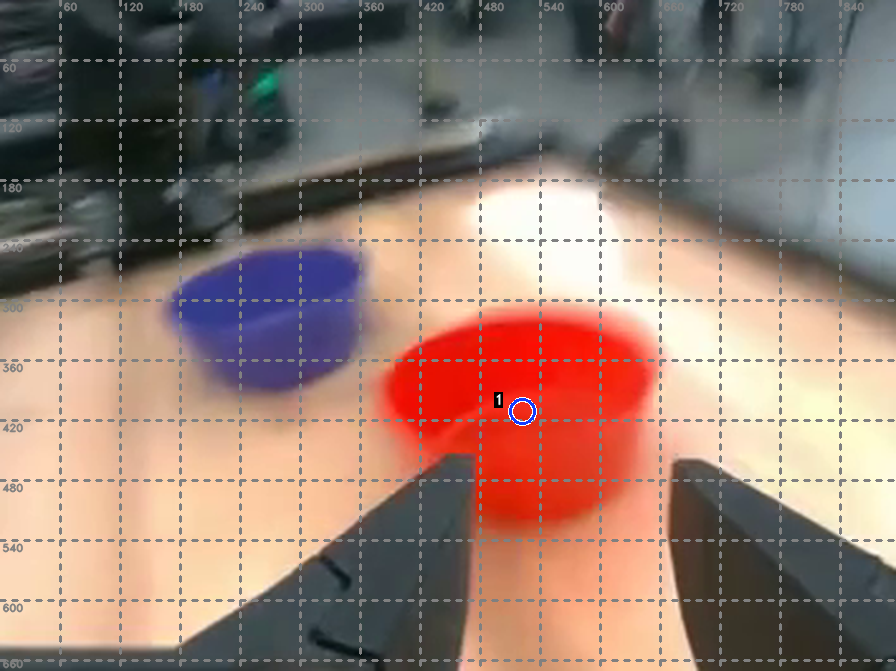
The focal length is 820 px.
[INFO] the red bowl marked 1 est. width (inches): 4.5
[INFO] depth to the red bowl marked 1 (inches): 15.8
